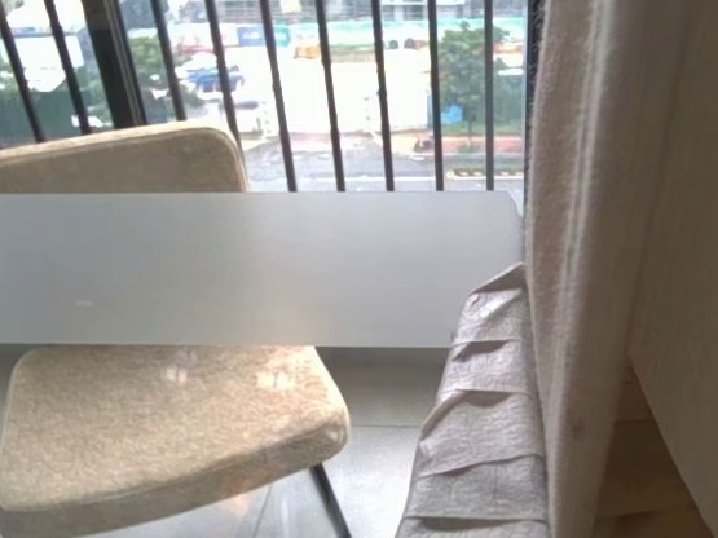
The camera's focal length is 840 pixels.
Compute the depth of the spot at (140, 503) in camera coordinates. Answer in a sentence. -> I'd estimate 142 centimeters.
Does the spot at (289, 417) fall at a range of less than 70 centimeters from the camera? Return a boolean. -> false
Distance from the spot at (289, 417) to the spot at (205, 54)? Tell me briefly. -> Looks like 92 centimeters.
